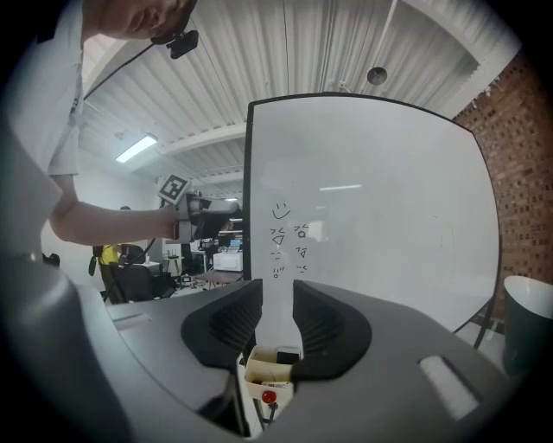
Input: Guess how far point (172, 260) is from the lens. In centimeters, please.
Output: 273 centimeters
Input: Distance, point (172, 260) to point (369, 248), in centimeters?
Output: 394 centimeters
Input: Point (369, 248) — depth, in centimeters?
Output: 26 centimeters
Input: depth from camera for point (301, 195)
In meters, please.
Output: 0.29 meters
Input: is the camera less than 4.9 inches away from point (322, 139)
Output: nope
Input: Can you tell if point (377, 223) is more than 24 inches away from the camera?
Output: nope
